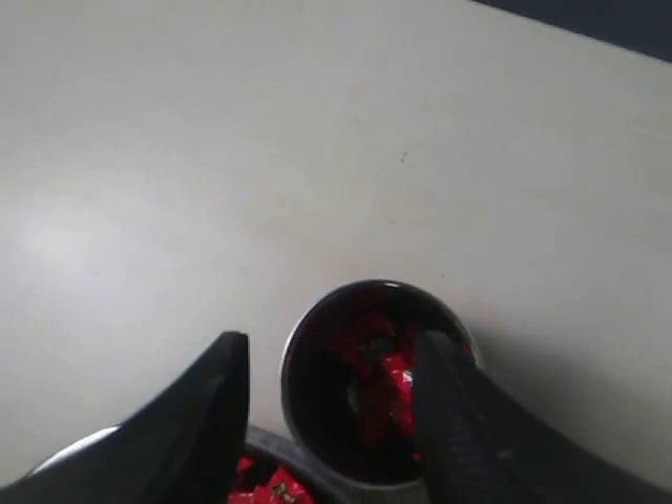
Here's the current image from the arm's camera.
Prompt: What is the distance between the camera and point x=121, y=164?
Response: ~31.0 cm

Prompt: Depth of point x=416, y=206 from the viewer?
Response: ~26.1 cm

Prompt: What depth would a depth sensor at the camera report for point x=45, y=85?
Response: ~34.3 cm

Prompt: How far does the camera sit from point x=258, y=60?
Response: ~31.0 cm

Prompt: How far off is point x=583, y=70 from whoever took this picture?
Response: ~26.3 cm

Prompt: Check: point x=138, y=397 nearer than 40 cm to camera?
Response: yes

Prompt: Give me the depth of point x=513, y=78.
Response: ~27.0 cm

